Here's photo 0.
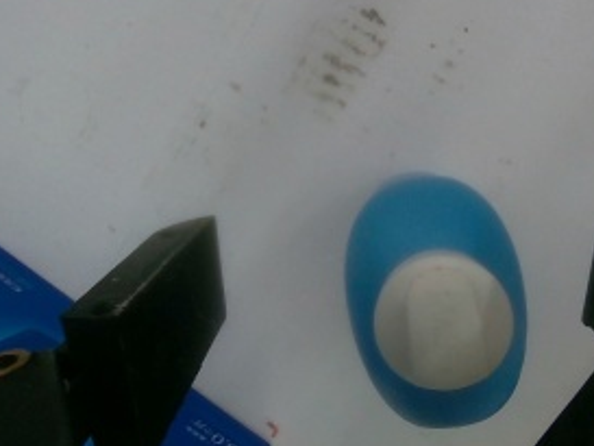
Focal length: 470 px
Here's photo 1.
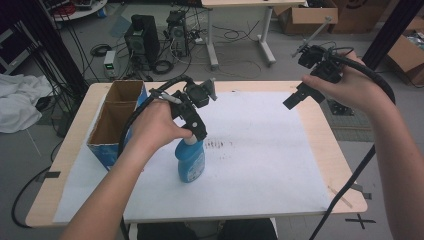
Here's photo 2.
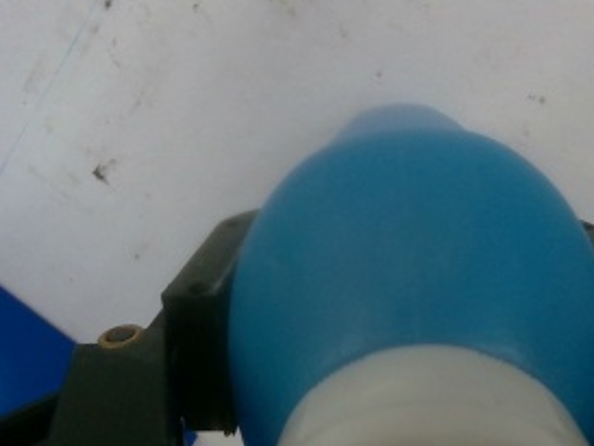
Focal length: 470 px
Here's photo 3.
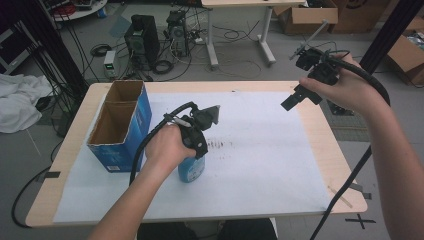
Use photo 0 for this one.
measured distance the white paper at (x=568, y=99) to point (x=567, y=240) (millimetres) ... 85
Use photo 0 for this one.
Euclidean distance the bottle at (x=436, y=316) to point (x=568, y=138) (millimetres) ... 213
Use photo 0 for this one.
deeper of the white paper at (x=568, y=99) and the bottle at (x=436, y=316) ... white paper
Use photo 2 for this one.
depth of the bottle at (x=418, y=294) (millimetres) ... 66
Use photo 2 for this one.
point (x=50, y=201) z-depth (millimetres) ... 246
